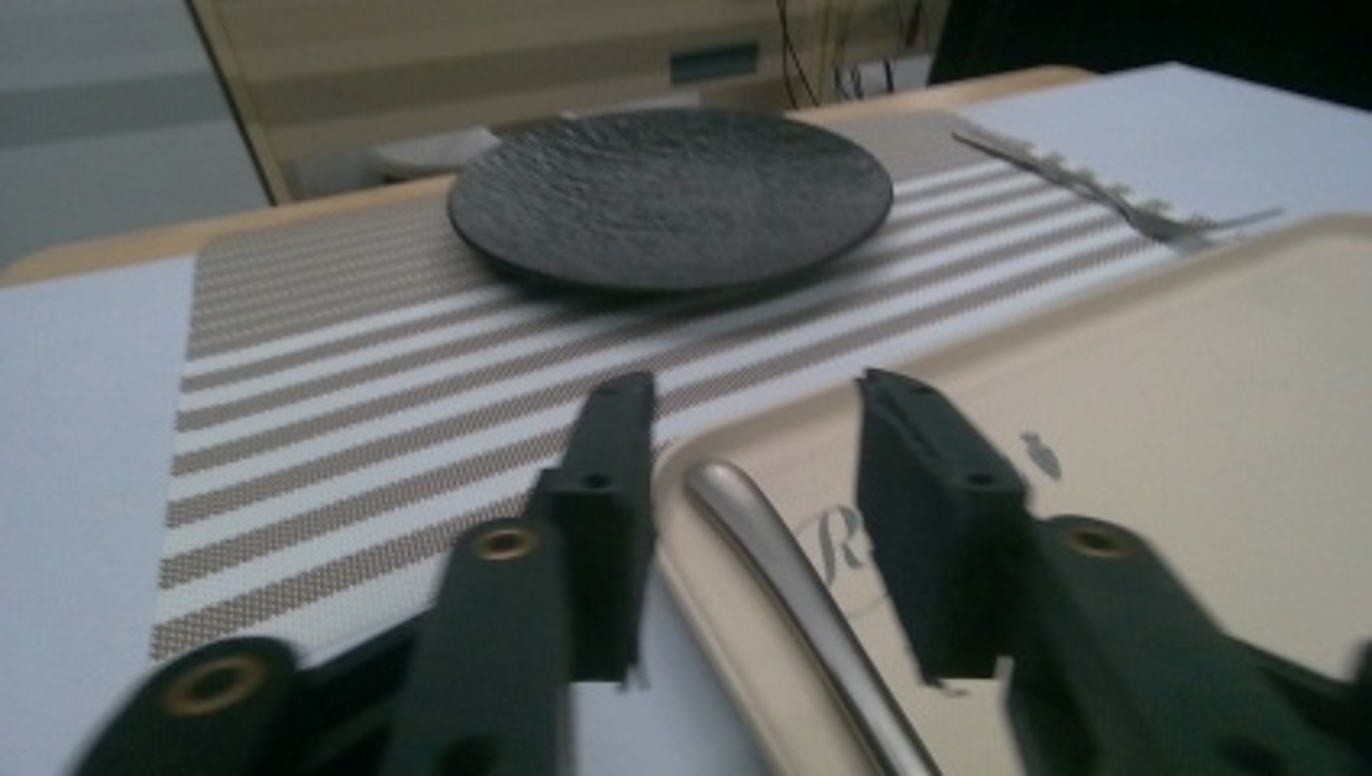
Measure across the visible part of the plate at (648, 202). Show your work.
Physical size ≈ 19.6 cm
Opposite edges: (451, 202), (891, 202)
Size in the image = 891 − 451 = 440 px
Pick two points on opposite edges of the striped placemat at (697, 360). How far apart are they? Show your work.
Physical size ≈ 35.3 cm
Opposite edges: (171, 463), (1099, 282)
Size in the image = √((1099 − 171)² + (463 − 282)²) = 945 px
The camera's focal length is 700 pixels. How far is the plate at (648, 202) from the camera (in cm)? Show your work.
Distance from the camera = focal length × physical size / size in the image = 700 × 19.6 / 440 = 31.2 cm
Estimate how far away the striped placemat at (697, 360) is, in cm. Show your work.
Distance from the camera = focal length × physical size / size in the image = 700 × 35.3 / 945 = 26.1 cm
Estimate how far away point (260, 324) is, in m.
0.279
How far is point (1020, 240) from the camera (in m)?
0.327
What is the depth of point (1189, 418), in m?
0.226
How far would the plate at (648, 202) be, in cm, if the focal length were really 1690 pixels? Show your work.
Distance from the camera = focal length × physical size / size in the image = 1690 × 19.6 / 440 = 75.3 cm
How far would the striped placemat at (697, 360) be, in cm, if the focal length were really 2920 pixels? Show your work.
Distance from the camera = focal length × physical size / size in the image = 2920 × 35.3 / 945 = 109.1 cm
